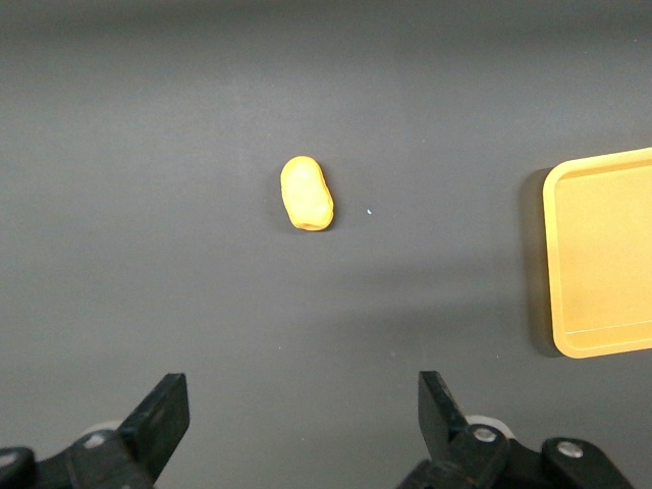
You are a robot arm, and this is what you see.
I need to know: is the surface at column 223, row 473 over 800 mm from the camera? no
Tell me which of the surface at column 273, row 17 and the surface at column 271, row 416 is more distant from the lens. Reply in plain English. The surface at column 271, row 416 is more distant.
Depth reading at the surface at column 76, row 114 (mm)? Reply in plain English. Approximately 503 mm.
Which sits closer to the camera, the surface at column 411, row 164 or the surface at column 493, row 446, in this frame? Reply in plain English. The surface at column 493, row 446, by the look of it.
Is the surface at column 151, row 319 more than 700 mm from where the picture was taken? no
How far does the surface at column 271, row 416 sit from the surface at column 273, row 17 (mm)? Reply in plain English. 532 mm
